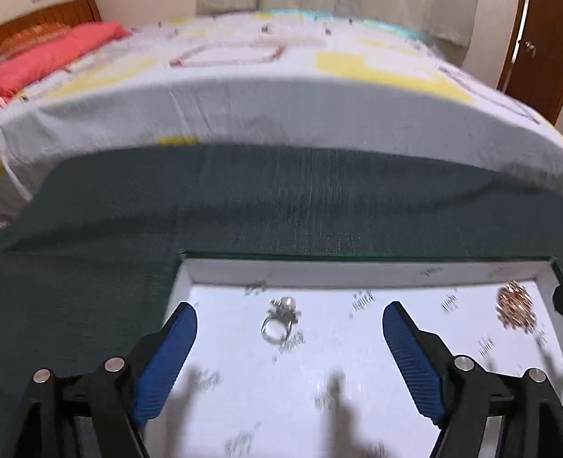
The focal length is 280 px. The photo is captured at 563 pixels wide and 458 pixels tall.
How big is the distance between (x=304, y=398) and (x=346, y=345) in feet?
0.15

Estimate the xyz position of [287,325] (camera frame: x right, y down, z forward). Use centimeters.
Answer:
(0.4, 6.4, 18.1)

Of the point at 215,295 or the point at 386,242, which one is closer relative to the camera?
the point at 215,295

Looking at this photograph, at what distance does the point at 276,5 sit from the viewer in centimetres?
124.4

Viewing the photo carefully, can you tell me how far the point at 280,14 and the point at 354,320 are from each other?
5.394 ft

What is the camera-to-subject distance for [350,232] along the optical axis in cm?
25.9

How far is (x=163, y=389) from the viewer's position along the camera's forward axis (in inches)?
2.98

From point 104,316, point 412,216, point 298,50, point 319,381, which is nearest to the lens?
point 319,381

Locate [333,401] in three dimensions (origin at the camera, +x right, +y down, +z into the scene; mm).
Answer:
(31, 104, 146)

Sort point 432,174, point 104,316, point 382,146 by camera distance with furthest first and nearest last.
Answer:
point 382,146
point 432,174
point 104,316

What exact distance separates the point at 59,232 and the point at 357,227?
0.32 metres

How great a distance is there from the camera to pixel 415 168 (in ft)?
1.11

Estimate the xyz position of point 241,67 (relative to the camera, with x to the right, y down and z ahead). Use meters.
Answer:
(-0.064, -0.249, 0.383)

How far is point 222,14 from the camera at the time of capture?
4.263ft

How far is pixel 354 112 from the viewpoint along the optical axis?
350mm

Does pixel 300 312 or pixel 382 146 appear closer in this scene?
pixel 300 312

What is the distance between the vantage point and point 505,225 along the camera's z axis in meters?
0.27

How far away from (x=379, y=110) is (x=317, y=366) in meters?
0.33

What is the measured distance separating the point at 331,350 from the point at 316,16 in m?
1.72

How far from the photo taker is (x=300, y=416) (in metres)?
0.14

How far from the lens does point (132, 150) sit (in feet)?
1.19

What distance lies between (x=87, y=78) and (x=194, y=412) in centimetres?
68.3

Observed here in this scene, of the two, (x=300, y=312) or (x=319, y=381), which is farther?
(x=300, y=312)
